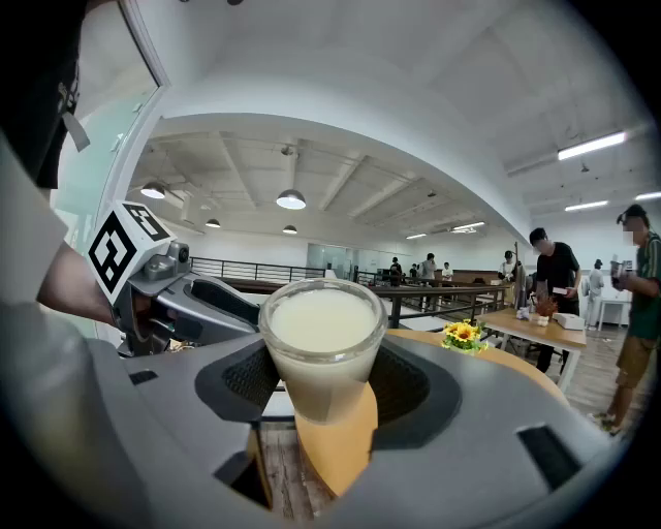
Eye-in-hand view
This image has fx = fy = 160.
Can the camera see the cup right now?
yes
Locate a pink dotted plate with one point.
not in view
